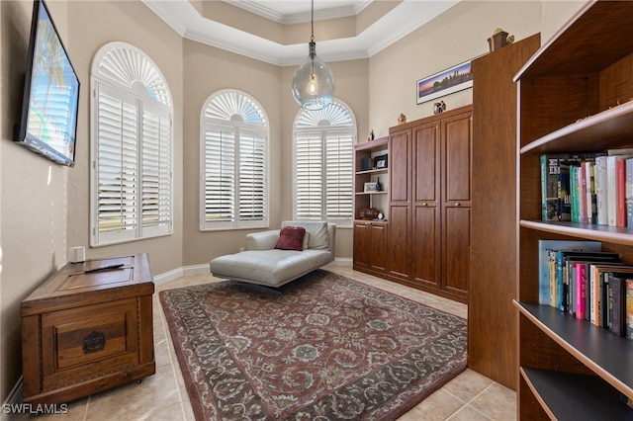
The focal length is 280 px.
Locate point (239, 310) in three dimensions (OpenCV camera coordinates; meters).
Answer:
(-0.79, 1.04, 2.86)

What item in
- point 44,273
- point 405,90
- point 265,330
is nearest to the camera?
point 44,273

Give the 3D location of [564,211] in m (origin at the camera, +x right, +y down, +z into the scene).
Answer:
(1.09, 0.01, 1.22)

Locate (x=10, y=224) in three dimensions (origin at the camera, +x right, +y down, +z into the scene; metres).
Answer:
(-1.60, 0.07, 1.44)

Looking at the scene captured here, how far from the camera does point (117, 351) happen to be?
165 cm

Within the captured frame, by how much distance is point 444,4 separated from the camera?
11.9ft

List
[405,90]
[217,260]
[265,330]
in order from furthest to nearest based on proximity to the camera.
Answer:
[405,90]
[217,260]
[265,330]

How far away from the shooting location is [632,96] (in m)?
1.08

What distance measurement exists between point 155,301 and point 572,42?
153 inches

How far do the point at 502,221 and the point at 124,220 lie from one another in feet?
12.4

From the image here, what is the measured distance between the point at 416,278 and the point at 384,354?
1.80 m

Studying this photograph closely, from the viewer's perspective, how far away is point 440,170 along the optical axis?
134 inches

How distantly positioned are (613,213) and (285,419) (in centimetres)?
168

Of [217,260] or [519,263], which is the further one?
[217,260]

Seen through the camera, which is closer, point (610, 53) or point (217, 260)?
point (610, 53)

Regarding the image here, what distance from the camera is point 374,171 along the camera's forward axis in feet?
14.4

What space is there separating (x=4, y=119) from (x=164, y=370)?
5.65ft

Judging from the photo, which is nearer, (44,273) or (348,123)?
(44,273)

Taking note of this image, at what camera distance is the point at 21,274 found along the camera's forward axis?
1.56 m

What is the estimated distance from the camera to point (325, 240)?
4273 mm

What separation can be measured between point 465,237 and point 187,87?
441 cm

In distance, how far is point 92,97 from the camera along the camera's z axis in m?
2.95

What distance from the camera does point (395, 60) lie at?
14.4ft
